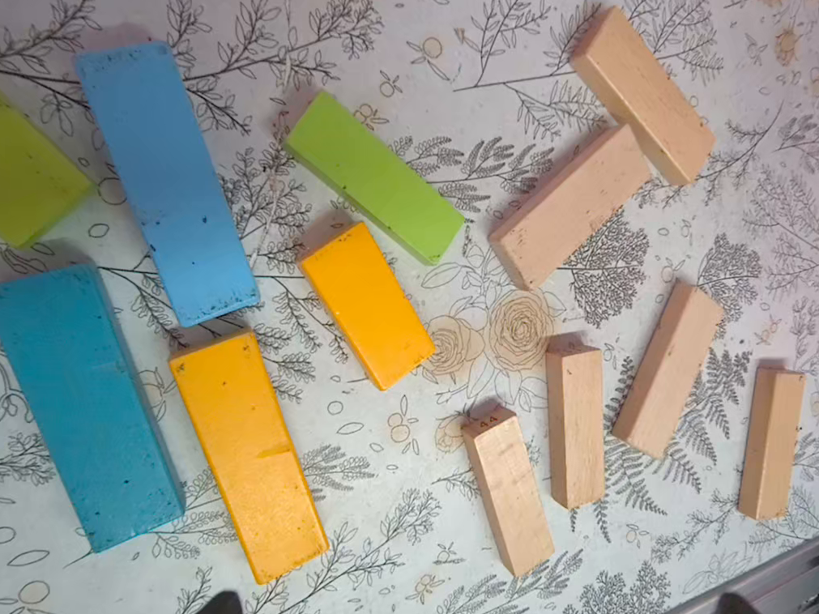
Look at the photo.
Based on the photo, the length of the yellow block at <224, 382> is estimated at 0.088 meters.
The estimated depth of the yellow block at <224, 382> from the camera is 0.197 meters.
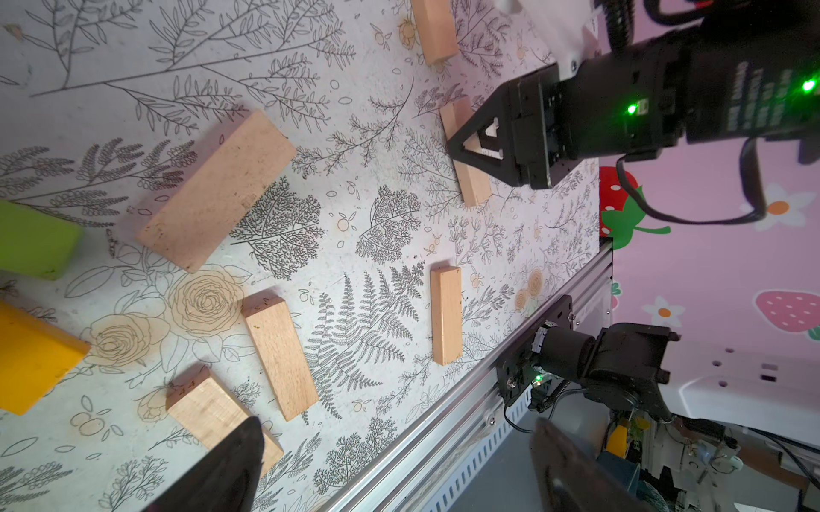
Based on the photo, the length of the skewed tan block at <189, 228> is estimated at 0.087 meters.
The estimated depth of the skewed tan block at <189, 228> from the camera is 0.147 meters.
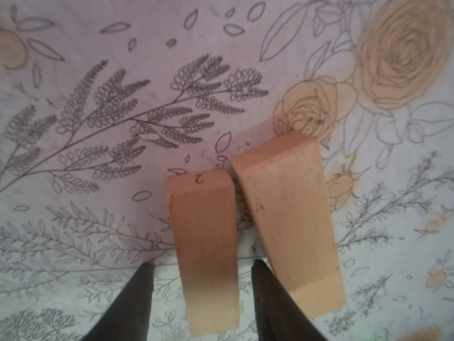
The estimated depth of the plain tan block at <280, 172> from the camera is 0.070 meters.
